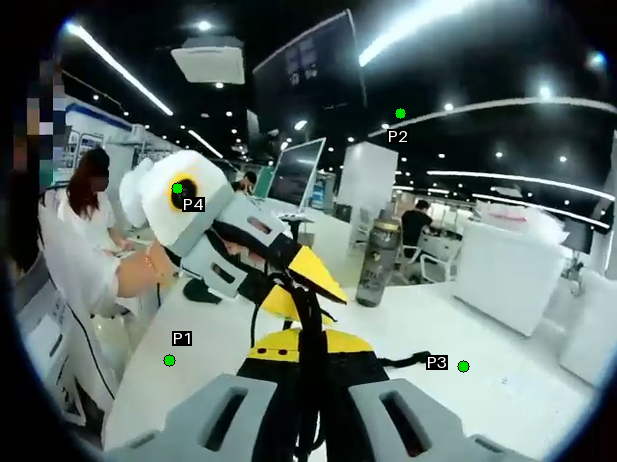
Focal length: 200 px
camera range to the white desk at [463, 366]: 9.9 inches.
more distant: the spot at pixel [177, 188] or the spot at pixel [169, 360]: The spot at pixel [169, 360].
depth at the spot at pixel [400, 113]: 121.9 inches.
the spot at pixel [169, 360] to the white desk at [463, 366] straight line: 19.6 inches.
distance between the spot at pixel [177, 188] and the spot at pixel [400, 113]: 158.2 inches.
